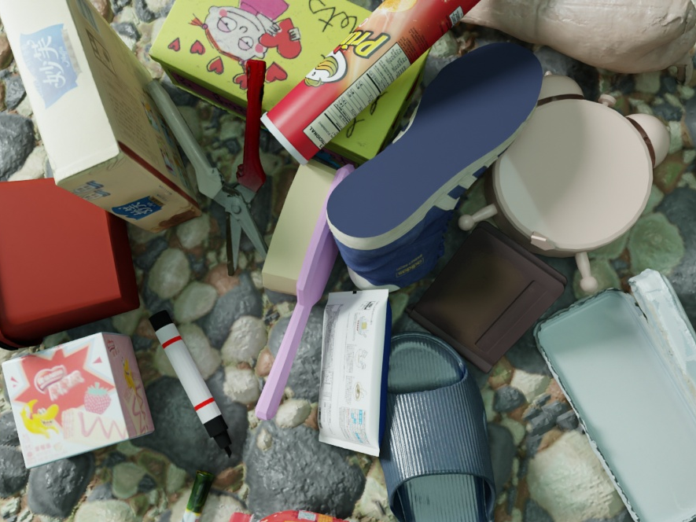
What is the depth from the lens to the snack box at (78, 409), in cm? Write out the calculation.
Edge pixels: (11, 412), (141, 376)
Actual size across the line of sight ~ 11.8 cm
Size in the image = sqrt((141 - 11)**2 + (412 - 376)**2) = 135 px
Focal length ~ 720 px
Depth = focal length * actual size / size in the image = 720 * 11.8 / 135 = 62.9 cm
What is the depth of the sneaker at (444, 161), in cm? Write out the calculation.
Edge pixels: (537, 57), (347, 268)
Actual size across the line of sight ~ 24.1 cm
Size in the image = sqrt((537 - 347)**2 + (268 - 57)**2) = 284 px
Depth = focal length * actual size / size in the image = 720 * 24.1 / 284 = 61.1 cm
